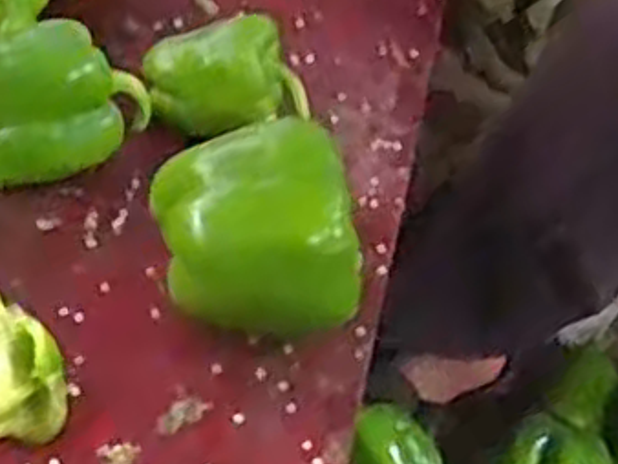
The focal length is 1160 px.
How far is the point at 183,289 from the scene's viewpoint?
544 millimetres

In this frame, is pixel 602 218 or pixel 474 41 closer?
pixel 602 218

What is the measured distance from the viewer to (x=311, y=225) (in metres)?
0.53

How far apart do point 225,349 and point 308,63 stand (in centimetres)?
22.7

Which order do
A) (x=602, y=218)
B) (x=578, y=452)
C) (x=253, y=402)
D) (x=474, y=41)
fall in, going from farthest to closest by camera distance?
1. (x=474, y=41)
2. (x=578, y=452)
3. (x=602, y=218)
4. (x=253, y=402)

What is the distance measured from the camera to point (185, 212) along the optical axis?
0.54 metres

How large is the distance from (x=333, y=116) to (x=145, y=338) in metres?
0.20

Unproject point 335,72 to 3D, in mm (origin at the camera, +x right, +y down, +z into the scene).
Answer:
(15, -97, 728)

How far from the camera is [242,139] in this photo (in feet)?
1.82

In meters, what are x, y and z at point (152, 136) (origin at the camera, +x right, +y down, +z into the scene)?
(-0.088, -0.054, 0.657)

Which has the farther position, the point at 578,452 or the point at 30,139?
the point at 578,452

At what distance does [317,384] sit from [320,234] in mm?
80

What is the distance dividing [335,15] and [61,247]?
0.26 metres

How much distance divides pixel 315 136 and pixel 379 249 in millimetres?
98

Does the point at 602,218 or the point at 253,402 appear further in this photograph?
the point at 602,218

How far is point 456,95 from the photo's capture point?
976 mm

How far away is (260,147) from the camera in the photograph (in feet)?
1.79

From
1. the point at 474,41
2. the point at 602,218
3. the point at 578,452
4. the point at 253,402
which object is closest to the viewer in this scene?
the point at 253,402

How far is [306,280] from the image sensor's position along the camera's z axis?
1.733 feet

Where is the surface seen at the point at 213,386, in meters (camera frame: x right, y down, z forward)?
(-0.046, 0.074, 0.553)

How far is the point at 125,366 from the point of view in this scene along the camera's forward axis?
558mm

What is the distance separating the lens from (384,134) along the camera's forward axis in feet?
2.27

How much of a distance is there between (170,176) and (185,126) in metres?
0.10
